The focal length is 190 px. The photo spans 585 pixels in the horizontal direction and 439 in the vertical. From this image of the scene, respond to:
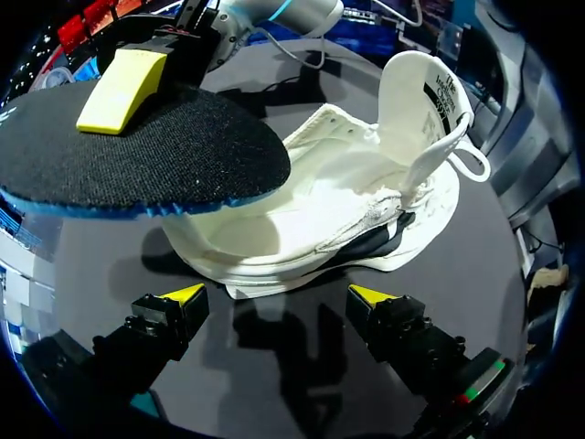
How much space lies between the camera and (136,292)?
0.575ft

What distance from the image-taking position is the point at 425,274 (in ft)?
0.542

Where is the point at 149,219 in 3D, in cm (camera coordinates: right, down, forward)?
(-18.9, 0.1, 21.9)

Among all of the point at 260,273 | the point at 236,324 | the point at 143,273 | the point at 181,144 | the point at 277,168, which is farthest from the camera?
the point at 143,273

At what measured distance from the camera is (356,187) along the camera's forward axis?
0.180 meters

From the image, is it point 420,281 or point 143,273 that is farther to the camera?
point 143,273

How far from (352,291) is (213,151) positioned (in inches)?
3.96

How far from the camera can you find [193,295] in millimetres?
82

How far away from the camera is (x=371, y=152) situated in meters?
0.135

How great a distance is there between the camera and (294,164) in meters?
0.136

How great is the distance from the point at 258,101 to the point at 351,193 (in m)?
0.269

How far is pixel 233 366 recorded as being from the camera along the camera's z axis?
0.142 meters

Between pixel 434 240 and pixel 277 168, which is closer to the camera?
pixel 277 168

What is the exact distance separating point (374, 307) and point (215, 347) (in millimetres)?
158

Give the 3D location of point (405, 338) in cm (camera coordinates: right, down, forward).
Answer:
(4.4, 4.4, 5.1)

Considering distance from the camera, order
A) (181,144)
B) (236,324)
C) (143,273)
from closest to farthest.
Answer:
1. (181,144)
2. (236,324)
3. (143,273)

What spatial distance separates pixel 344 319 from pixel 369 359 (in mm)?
53

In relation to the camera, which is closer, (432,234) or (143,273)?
(432,234)

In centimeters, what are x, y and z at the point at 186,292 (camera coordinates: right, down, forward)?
(-5.1, 3.7, 8.4)

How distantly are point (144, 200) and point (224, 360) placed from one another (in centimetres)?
17.9

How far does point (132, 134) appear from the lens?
0.145 ft

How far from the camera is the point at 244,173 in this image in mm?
64

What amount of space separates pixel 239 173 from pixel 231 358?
6.90 inches
